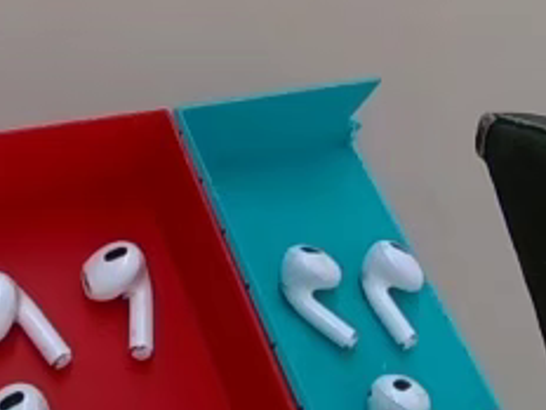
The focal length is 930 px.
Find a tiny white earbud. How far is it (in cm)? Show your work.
Location: (309, 272)
Endpoints: (302, 246), (326, 337)
Apparent size = sqrt((326 - 302)**2 + (337 - 246)**2) = 94 px
Physical size ~ 2.5 cm
Depth = focal length * physical size / apparent size = 930 * 2.5 / 94 = 24.7 cm
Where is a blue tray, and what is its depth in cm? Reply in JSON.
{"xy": [288, 180], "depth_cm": 28.4}
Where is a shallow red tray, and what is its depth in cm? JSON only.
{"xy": [22, 203], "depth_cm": 25.6}
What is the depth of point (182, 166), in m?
0.251
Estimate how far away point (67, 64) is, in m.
0.292
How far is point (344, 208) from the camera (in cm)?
28.2
